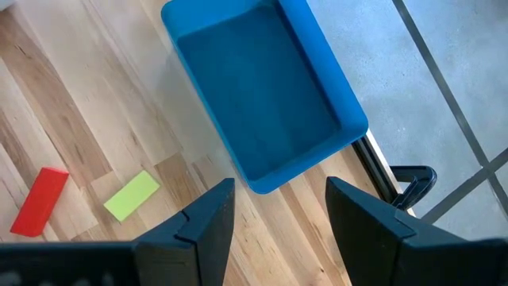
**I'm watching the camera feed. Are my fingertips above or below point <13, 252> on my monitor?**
above

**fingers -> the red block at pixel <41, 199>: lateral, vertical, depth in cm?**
left 26 centimetres, down 11 centimetres and forward 16 centimetres

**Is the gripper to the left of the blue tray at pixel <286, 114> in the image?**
yep

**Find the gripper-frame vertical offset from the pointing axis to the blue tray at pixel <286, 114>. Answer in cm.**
down 4 centimetres

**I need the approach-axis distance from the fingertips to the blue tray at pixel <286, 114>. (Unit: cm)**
approximately 29 centimetres

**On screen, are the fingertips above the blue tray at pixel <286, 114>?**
nope

